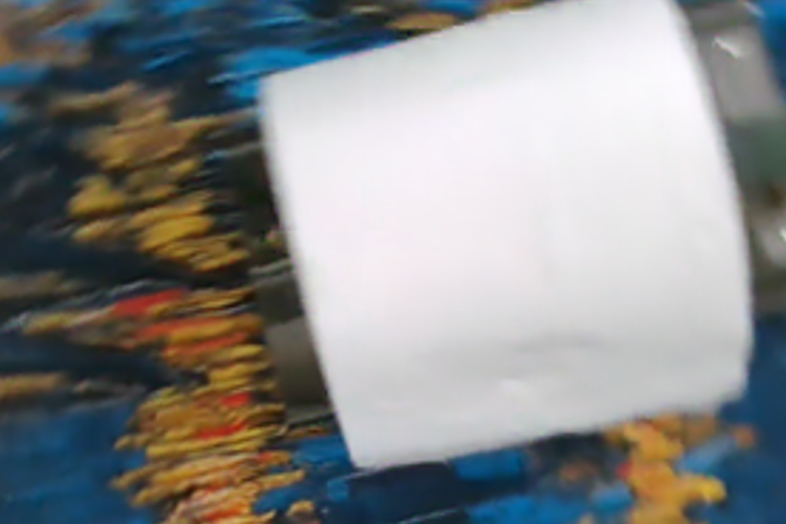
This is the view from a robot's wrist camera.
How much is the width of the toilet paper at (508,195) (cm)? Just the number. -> 10.8
